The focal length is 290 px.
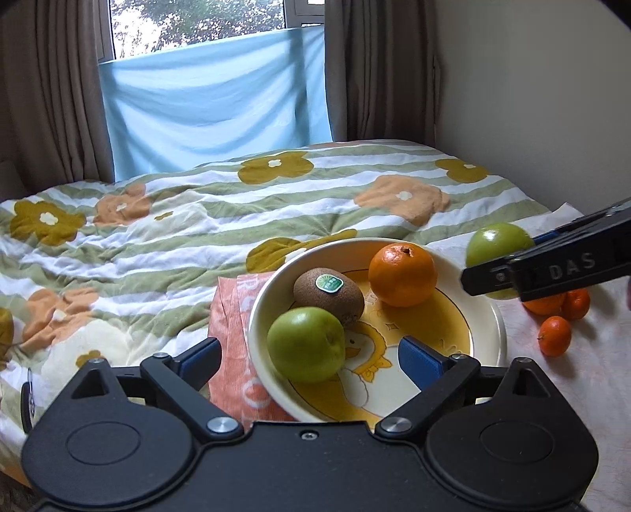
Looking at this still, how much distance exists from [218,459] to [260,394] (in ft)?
0.495

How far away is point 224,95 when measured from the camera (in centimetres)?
118.6

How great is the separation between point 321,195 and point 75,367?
76.1 centimetres

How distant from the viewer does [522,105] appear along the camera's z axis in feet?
2.511

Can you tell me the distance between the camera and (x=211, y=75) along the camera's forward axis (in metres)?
1.101

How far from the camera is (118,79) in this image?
36.96 inches

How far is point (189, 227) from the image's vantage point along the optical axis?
76.4 centimetres

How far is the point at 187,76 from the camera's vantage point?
41.93 inches

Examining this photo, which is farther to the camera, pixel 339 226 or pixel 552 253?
pixel 339 226

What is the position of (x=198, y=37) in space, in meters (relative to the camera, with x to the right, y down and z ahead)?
(-0.517, -1.113, 0.970)

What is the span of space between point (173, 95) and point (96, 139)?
0.429 meters

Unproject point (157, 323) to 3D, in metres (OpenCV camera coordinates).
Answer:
(-0.294, 0.097, 0.514)

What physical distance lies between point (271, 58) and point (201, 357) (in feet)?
4.874

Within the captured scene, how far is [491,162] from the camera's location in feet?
3.432

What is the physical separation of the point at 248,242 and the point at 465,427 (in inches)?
26.70

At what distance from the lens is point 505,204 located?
72.1 centimetres

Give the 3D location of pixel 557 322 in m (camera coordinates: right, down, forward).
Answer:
(0.220, 0.043, 0.188)

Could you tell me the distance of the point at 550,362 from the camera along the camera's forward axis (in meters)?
0.191

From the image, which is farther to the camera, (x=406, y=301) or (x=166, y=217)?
(x=166, y=217)

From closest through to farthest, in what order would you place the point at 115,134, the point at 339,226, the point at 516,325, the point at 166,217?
the point at 516,325 → the point at 339,226 → the point at 166,217 → the point at 115,134

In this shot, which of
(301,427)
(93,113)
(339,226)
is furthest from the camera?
(93,113)

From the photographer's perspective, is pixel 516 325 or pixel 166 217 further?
pixel 166 217

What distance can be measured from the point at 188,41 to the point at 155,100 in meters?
0.334
